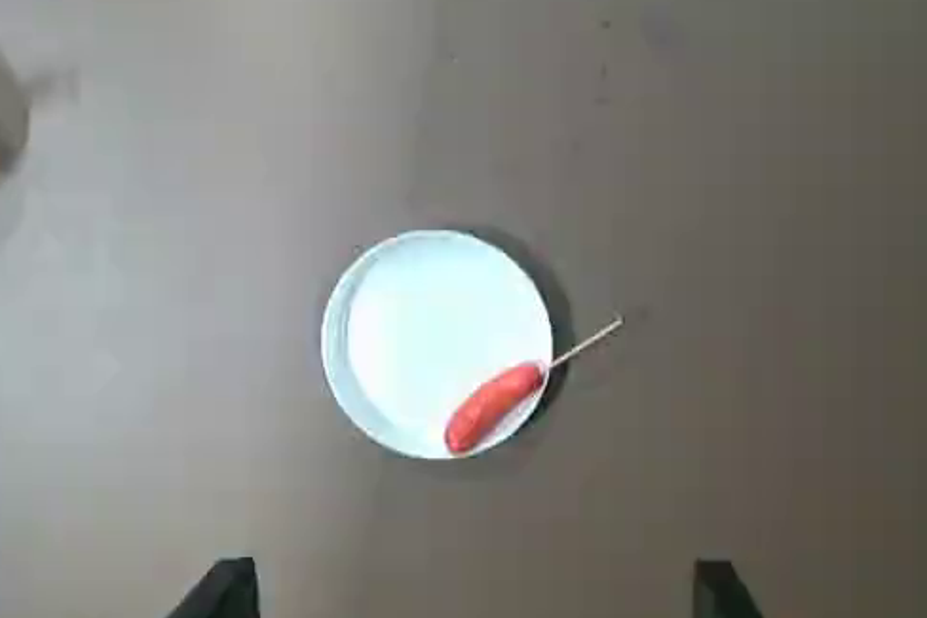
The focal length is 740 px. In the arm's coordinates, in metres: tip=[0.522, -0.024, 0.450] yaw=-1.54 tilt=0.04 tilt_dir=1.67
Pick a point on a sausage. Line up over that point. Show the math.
Sausage: at (515, 383)
Where the gripper would land: (532, 314)
Offset right in the picture ≈ -0.014 m
Offset up in the picture ≈ -0.052 m
Picture right, in the arm's axes = (cos(yaw), sin(yaw)) = (cos(-1.54), sin(-1.54)) = (0.031, -1.000)
Picture up, in the arm's axes = (-sin(yaw), cos(yaw)) = (1.000, 0.031)
Move = offset right × picture right + offset up × picture up = -0.014 × (0.031, -1.000) + (-0.052) × (1.000, 0.031) = (-0.052, 0.012) m
Target = tip + move = (0.522, -0.024) + (-0.052, 0.012) = (0.470, -0.012) m
Distance to move = √((-0.052)² + 0.012²) = 0.053 m
Lined up before moving (within 0.02 m)? 0.053 ≥ 0.02, so no
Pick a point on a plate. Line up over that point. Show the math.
Plate: at (435, 310)
Where the gripper would land: (532, 314)
Offset right in the picture ≈ -0.077 m
Offset up in the picture ≈ 0.002 m
Picture right, in the arm's axes = (cos(yaw), sin(yaw)) = (cos(-1.54), sin(-1.54)) = (0.031, -1.000)
Picture up, in the arm's axes = (-sin(yaw), cos(yaw)) = (1.000, 0.031)
Move = offset right × picture right + offset up × picture up = -0.077 × (0.031, -1.000) + 0.002 × (1.000, 0.031) = (0.000, 0.077) m
Target = tip + move = (0.522, -0.024) + (0.000, 0.077) = (0.522, 0.053) m
Distance to move = √(0.000² + 0.077²) = 0.077 m
Lined up before moving (within 0.02 m)? 0.077 ≥ 0.02, so no
